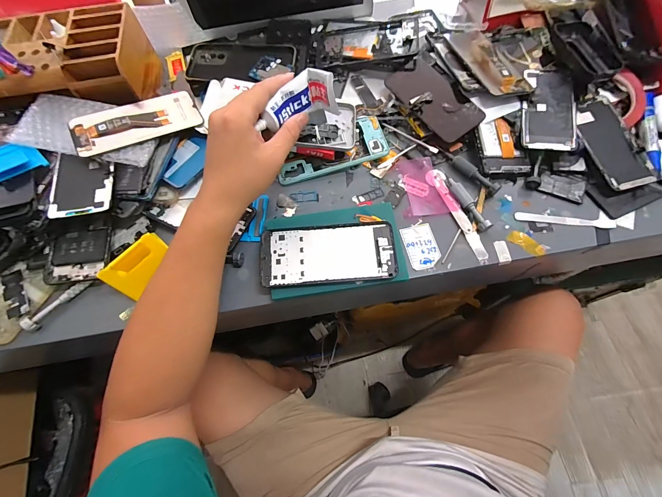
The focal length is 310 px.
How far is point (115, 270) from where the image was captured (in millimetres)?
346

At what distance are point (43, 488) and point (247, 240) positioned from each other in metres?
0.703

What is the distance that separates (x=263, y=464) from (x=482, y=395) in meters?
0.386

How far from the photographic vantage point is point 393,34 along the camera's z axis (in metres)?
0.482

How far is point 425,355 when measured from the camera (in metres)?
0.917

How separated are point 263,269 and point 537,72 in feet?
1.589

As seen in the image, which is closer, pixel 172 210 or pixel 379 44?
pixel 172 210

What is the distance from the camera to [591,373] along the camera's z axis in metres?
0.961

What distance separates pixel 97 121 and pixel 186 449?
416mm

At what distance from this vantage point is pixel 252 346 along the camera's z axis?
0.819 metres

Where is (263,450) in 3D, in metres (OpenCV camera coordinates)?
(-0.110, 0.327, 0.490)

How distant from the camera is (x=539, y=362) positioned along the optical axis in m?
0.523

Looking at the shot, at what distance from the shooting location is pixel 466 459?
449 mm

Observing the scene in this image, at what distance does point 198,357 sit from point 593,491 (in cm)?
115.3

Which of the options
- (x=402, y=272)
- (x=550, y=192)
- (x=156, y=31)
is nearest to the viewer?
(x=402, y=272)

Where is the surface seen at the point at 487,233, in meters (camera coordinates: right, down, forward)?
(0.201, -0.019, 0.398)

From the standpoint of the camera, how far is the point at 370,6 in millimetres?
539

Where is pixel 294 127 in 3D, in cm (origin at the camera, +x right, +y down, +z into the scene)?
(-4.1, -13.4, 34.4)

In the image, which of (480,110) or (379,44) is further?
(379,44)

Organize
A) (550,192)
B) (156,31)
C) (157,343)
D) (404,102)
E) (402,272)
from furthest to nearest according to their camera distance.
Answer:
1. (156,31)
2. (404,102)
3. (550,192)
4. (402,272)
5. (157,343)

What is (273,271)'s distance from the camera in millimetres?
367

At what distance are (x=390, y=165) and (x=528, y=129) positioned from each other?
7.47 inches
